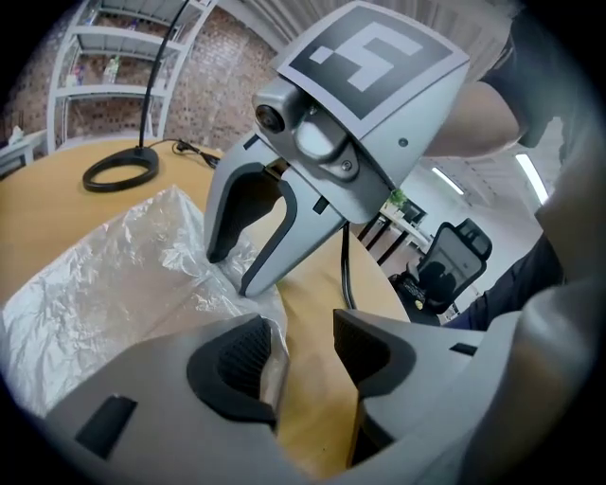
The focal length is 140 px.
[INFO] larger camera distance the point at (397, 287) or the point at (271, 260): the point at (397, 287)
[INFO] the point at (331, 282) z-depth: 181 millimetres
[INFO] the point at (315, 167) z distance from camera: 90 millimetres
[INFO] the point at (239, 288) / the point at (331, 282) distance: 114 millimetres
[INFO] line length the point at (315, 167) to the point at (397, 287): 1045 millimetres
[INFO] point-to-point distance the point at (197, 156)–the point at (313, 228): 433 millimetres
